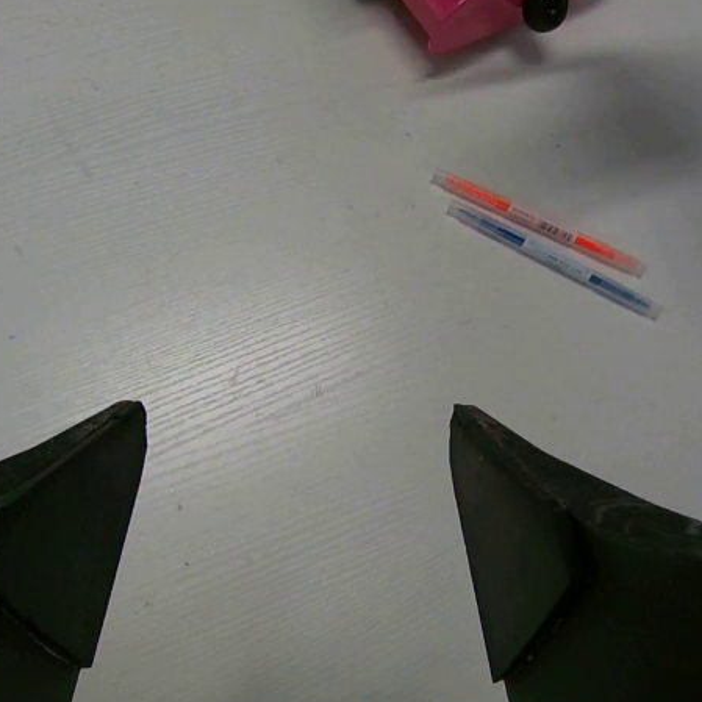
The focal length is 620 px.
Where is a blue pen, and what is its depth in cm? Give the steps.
Position in the image: (487, 224)
Edge pixels: (451, 205), (659, 313)
Apparent size = √((659 − 451)² + (313 − 205)²) = 234 px
Real size ≈ 15.3 cm
Depth = focal length × real size / apparent size = 620 × 15.3 / 234 = 40.5 cm
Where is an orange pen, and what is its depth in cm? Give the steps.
Position in the image: (447, 182)
Edge pixels: (433, 175), (643, 271)
Apparent size = √((643 − 433)² + (271 − 175)²) = 231 px
Real size ≈ 15.3 cm
Depth = focal length × real size / apparent size = 620 × 15.3 / 231 = 41.1 cm
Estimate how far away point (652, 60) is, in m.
0.464
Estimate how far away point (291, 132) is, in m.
0.401
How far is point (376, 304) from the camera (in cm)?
37.4
